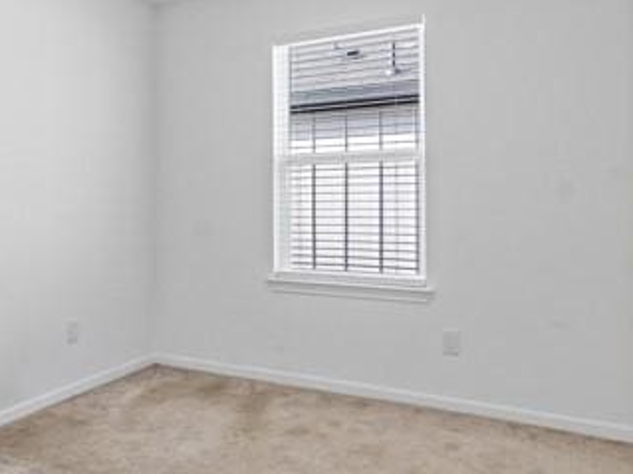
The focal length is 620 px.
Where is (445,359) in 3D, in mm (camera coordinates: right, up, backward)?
(640, -627, -3321)

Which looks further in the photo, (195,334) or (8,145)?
(195,334)

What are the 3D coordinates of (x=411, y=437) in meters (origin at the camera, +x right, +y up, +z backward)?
(0.41, -0.90, -2.90)

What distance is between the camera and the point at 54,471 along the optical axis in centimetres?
237

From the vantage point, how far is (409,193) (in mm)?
3451

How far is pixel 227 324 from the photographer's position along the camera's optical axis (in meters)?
3.80

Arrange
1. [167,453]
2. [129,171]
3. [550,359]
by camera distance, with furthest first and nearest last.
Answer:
[129,171], [550,359], [167,453]

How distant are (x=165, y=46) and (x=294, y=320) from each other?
1918mm

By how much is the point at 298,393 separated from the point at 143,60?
2.25 meters

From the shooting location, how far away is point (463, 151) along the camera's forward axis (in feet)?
10.6

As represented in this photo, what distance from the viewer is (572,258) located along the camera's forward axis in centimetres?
308

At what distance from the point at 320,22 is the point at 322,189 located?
37.2 inches

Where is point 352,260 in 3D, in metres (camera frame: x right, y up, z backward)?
(0.19, -0.13, -3.62)

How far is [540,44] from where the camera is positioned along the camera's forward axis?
307 cm

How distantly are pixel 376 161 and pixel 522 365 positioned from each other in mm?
1280

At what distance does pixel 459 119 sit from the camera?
3.24 meters

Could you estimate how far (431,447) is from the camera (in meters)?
2.80

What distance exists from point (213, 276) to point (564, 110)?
2111 millimetres

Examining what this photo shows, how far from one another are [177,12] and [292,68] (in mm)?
864

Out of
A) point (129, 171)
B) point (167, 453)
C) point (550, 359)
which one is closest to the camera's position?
point (167, 453)

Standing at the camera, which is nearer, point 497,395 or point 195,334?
point 497,395

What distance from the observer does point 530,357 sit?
10.4 feet

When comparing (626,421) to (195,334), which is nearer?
(626,421)
